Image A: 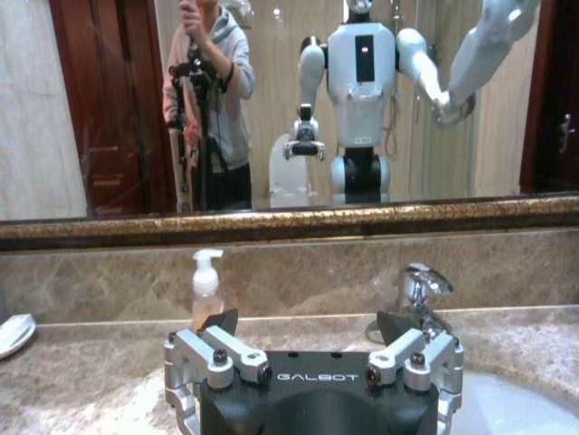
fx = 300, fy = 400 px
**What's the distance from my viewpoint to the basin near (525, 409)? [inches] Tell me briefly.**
That's 13.2 inches.

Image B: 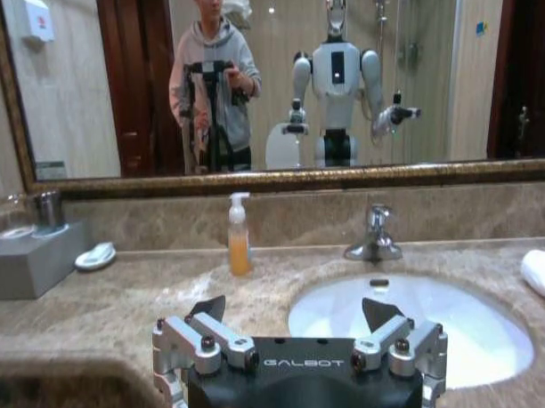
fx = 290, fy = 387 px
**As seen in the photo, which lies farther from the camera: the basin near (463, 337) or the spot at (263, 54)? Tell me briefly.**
Looks like the spot at (263, 54).

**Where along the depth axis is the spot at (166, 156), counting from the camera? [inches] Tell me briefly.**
Approximately 64.5 inches.

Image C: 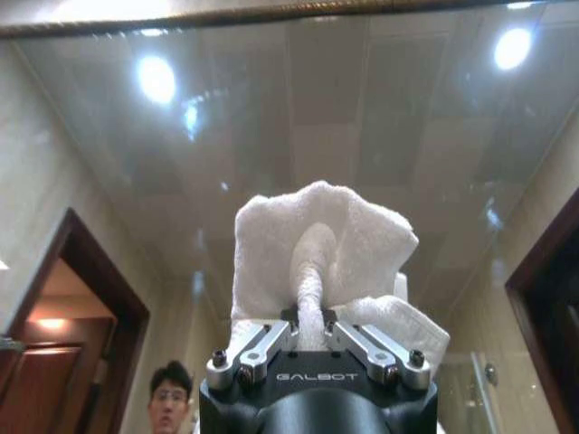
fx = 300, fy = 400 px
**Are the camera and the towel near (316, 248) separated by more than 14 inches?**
no

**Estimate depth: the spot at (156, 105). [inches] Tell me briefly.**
45.9 inches or so.

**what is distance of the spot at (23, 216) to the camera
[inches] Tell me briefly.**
It's about 42.3 inches away.

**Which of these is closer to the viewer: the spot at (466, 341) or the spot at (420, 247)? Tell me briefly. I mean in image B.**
The spot at (466, 341) is closest.

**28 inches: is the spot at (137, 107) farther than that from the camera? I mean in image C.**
yes

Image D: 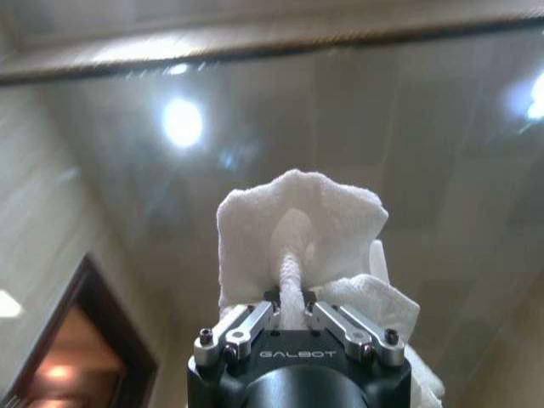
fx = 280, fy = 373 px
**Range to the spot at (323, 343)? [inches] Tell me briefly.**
Somewhere near 5.0 inches.

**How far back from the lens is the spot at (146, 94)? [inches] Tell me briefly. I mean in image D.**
Roughly 39.0 inches.

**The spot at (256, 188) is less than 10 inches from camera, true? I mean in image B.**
no

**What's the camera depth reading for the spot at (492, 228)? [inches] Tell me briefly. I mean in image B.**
That's 23.3 inches.

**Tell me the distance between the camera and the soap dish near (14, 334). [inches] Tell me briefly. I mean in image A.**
Depth: 16.9 inches.

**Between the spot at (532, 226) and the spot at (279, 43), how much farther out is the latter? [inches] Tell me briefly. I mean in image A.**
Approximately 64.8 inches.

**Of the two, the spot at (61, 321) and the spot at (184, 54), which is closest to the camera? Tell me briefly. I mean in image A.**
The spot at (61, 321) is the nearer one.

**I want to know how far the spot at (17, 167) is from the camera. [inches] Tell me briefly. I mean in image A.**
Estimated at 27.6 inches.

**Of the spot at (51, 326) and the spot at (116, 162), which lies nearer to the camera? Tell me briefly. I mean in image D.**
The nearer one is the spot at (51, 326).

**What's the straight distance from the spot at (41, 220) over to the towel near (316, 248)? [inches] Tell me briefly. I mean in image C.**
~54.5 inches

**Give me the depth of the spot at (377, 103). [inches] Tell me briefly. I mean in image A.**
It's about 34.6 inches away.

